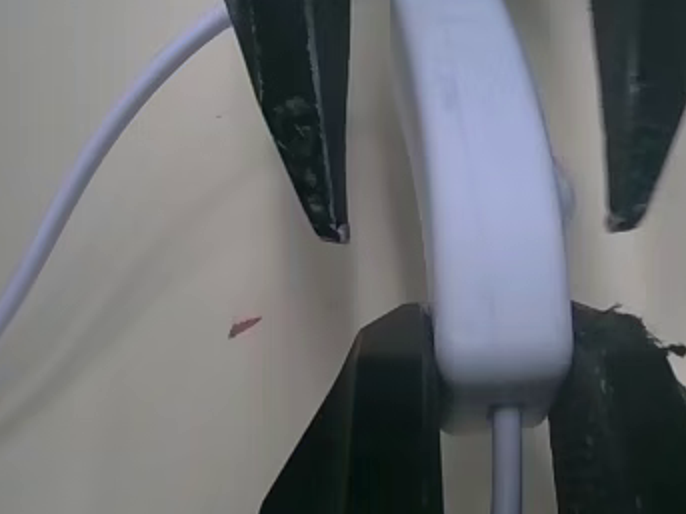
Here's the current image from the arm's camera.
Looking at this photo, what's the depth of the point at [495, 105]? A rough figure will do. 9 centimetres
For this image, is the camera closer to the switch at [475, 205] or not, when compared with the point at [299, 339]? Yep
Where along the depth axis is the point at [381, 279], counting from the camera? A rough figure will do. 15 centimetres
